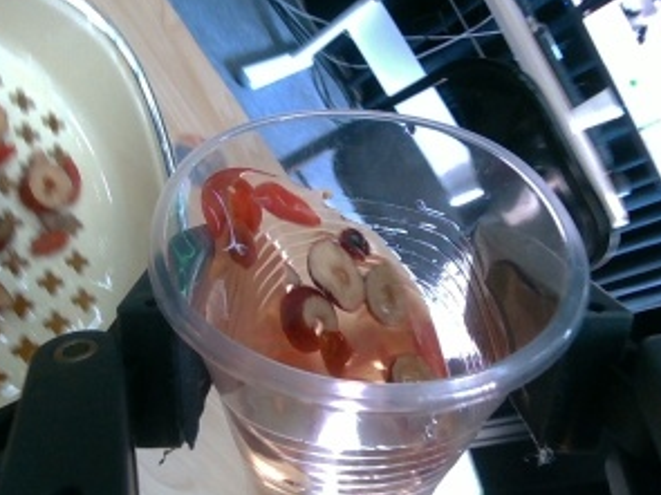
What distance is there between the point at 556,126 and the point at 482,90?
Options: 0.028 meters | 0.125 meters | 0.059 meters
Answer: 0.125 meters
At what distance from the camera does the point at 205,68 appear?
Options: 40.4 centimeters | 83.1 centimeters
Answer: 40.4 centimeters
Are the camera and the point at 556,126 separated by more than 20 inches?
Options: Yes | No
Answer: Yes
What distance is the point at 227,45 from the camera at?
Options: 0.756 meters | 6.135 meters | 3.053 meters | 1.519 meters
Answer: 1.519 meters
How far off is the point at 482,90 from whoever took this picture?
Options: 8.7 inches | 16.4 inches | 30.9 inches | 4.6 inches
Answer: 30.9 inches
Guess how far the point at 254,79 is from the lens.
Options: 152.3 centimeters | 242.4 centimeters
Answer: 152.3 centimeters
